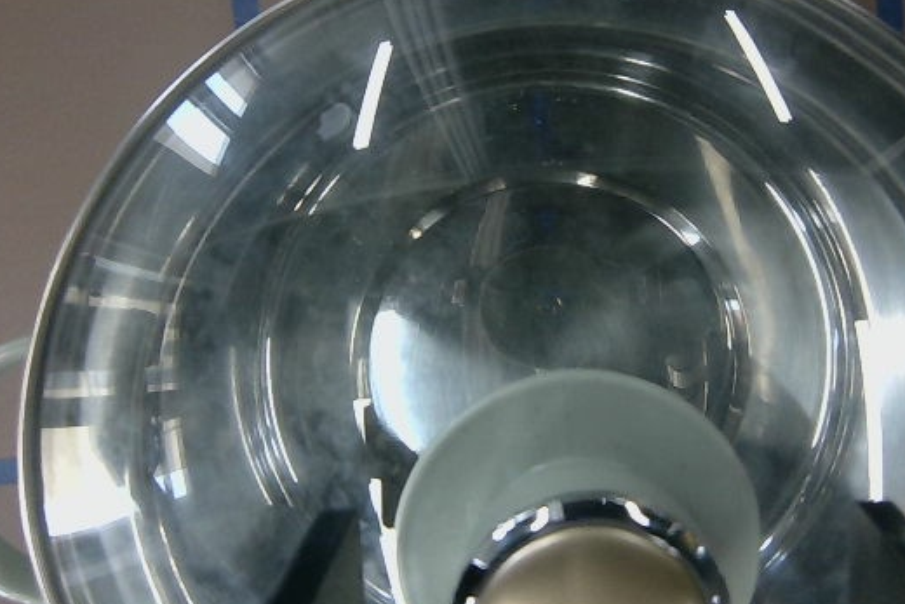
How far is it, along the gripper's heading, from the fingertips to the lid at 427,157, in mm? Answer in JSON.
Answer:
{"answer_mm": 82}
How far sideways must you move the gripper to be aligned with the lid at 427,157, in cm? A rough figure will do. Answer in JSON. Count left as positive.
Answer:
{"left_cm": 4}
